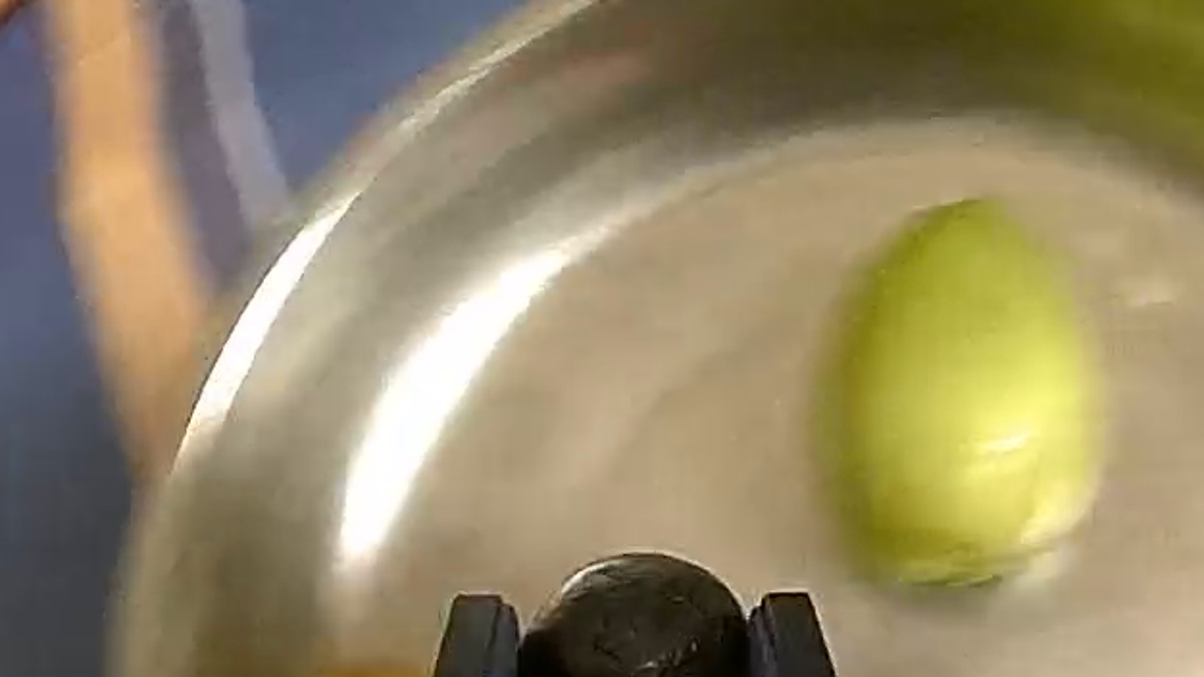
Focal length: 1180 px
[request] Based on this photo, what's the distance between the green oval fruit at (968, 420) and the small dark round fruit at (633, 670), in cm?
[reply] 5.8
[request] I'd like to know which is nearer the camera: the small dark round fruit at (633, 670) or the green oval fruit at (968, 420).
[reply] small dark round fruit
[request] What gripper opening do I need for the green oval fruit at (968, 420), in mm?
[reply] 38
